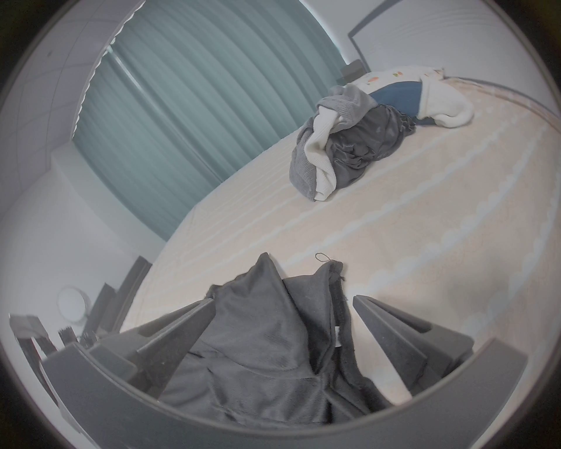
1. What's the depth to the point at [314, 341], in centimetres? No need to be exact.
Estimated at 11 centimetres.
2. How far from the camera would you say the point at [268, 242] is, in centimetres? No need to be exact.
That's 27 centimetres.
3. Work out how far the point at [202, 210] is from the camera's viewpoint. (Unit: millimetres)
I'd estimate 964 millimetres.
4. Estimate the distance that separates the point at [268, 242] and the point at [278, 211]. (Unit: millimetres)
Around 81 millimetres, point to point.
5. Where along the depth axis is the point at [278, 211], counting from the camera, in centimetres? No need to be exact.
32 centimetres.
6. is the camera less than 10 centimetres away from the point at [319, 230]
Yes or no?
no
